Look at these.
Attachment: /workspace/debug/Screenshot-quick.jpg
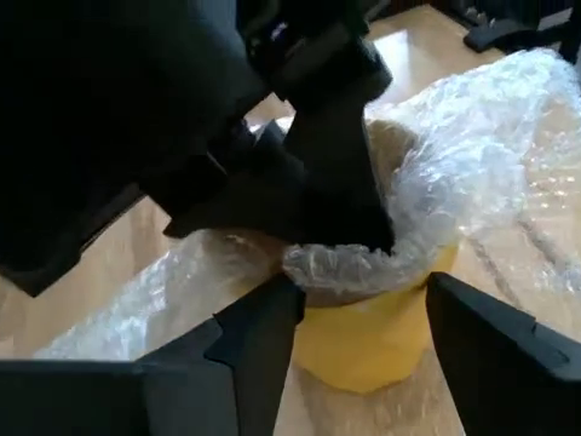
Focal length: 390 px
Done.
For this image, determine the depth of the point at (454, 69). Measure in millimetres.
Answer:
320 millimetres from the camera.
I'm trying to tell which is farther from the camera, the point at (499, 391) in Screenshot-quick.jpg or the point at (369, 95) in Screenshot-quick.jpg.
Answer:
The farther one is the point at (369, 95) in Screenshot-quick.jpg.
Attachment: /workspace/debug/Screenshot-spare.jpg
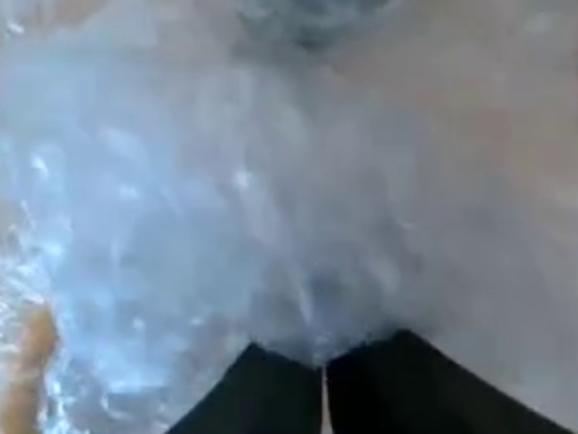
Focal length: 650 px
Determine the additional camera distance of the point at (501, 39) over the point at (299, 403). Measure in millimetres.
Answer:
Estimated 136 millimetres.
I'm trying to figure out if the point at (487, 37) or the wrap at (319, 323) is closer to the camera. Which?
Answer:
the wrap at (319, 323)
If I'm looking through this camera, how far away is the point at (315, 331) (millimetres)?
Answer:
About 86 millimetres.
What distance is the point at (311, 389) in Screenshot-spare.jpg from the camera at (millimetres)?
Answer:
Roughly 71 millimetres.
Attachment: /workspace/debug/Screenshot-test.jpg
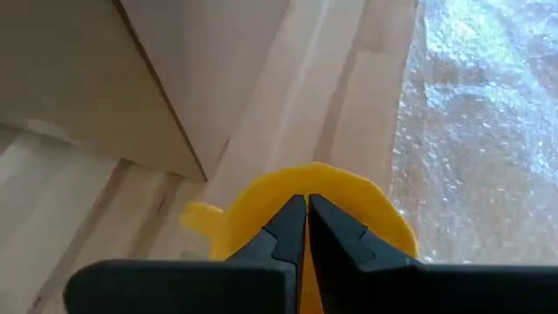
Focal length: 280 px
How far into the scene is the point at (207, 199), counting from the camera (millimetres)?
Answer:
It's 232 millimetres away.
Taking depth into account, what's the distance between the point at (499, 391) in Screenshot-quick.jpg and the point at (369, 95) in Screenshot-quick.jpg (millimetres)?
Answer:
About 70 millimetres, straight-line.
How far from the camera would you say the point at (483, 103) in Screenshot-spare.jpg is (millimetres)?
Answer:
Depth: 204 millimetres.
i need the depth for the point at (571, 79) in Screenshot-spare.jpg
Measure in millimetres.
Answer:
I'd say 203 millimetres.
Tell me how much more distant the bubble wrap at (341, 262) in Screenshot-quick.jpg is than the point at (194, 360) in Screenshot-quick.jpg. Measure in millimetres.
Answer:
I'd say 42 millimetres.
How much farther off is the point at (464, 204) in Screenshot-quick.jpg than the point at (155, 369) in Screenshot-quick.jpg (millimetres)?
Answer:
Roughly 65 millimetres farther from the camera.
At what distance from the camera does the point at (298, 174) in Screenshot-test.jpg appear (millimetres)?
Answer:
Maybe 135 millimetres.
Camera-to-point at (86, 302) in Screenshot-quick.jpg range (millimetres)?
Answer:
Roughly 247 millimetres from the viewpoint.
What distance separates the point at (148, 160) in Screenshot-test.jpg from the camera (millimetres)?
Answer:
The depth is 228 millimetres.
